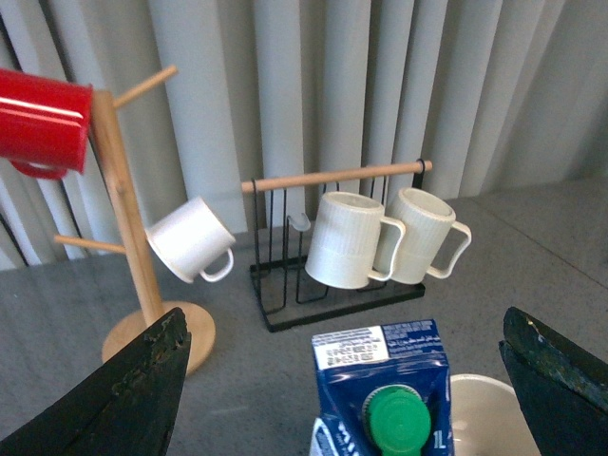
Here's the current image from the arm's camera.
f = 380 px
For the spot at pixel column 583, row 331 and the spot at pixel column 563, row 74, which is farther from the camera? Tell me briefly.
The spot at pixel column 563, row 74.

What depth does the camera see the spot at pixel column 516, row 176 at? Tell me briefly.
About 34.7 inches.

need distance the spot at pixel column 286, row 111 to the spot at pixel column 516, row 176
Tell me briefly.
23.9 inches or so.

